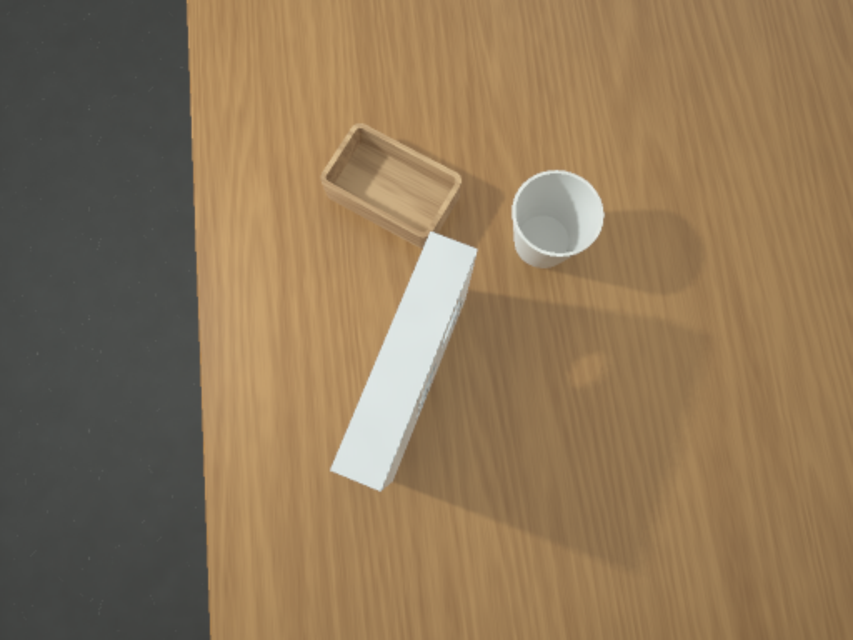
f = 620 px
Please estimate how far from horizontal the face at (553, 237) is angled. 0 degrees
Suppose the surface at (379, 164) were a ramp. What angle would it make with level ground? 1 degree
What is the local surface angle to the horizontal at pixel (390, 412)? 0 degrees
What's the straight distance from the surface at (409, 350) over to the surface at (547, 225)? 26.0 cm
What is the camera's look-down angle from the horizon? 78 degrees
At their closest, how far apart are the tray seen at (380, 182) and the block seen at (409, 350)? 3.9 cm
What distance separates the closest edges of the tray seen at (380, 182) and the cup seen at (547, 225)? 6.3 cm
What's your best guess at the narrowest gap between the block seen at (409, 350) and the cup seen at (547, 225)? 6.0 cm
